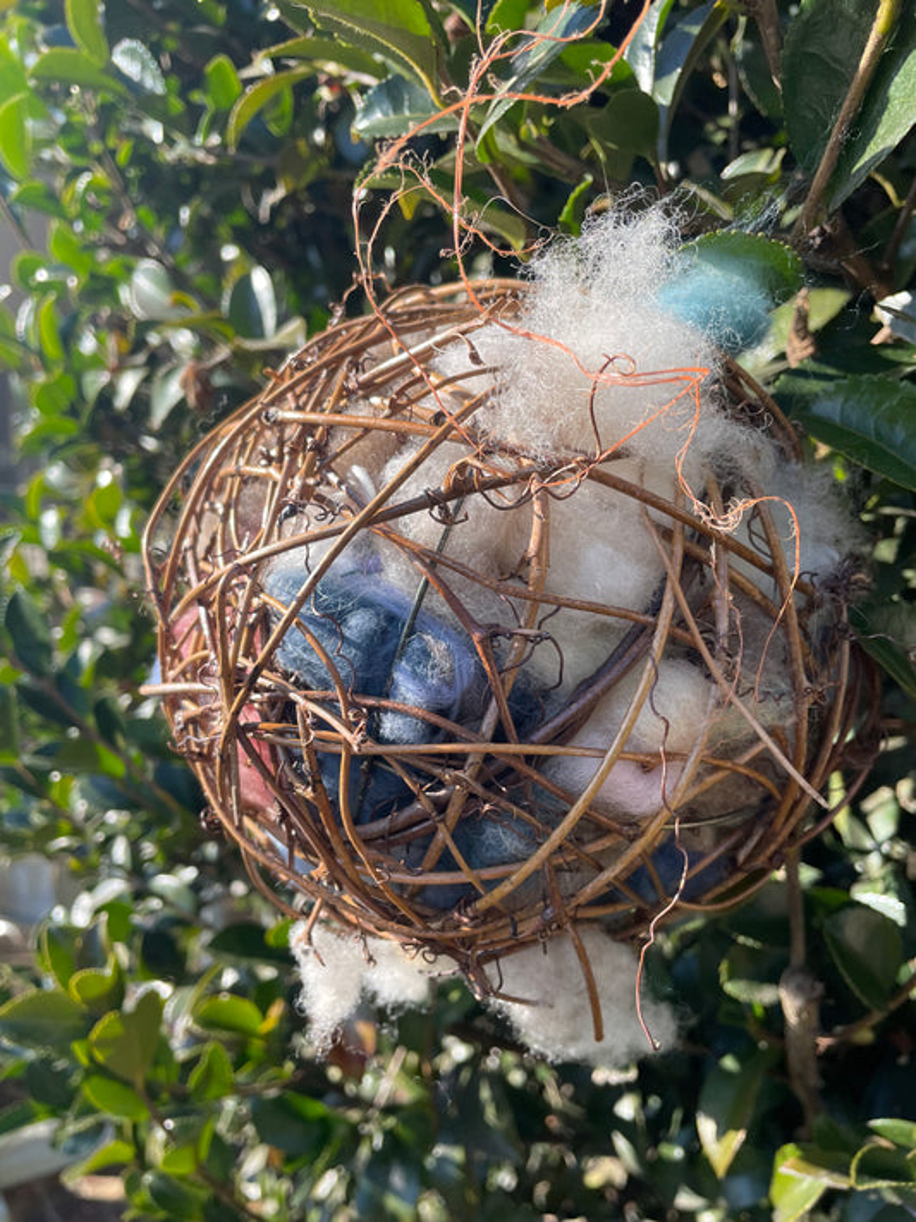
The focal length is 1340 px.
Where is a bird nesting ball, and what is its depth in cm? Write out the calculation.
Pixel: (511, 629)
Edge pixels: (408, 1001), (621, 217)
Apparent span = √((621 − 408)² + (1001 − 217)²) = 812 px
True span ≈ 15.8 cm
Distance = focal length × true span / apparent span = 1340 × 15.8 / 812 = 26.1 cm
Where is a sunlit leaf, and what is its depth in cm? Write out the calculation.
Pixel: (865, 951)
Edge pixels: (848, 904), (885, 1004)
Apparent span = √((885 − 848)² + (1004 − 904)²) = 107 px
True span ≈ 2.6 cm
Distance = focal length × true span / apparent span = 1340 × 2.6 / 107 = 32.6 cm
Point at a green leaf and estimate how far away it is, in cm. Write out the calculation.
Pixel: (729, 1107)
Edge pixels: (712, 1167), (753, 1054)
Apparent span = √((753 − 712)² + (1167 − 1054)²) = 120 px
True span ≈ 3.1 cm
Distance = focal length × true span / apparent span = 1340 × 3.1 / 120 = 34.6 cm
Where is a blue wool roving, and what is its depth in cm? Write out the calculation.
Pixel: (719, 301)
Edge pixels: (674, 275), (767, 329)
Apparent span = √((767 − 674)² + (329 − 275)²) = 108 px
True span ≈ 2.1 cm
Distance = focal length × true span / apparent span = 1340 × 2.1 / 108 = 26.1 cm
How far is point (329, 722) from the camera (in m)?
0.252
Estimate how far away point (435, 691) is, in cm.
25.4
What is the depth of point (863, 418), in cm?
27.3
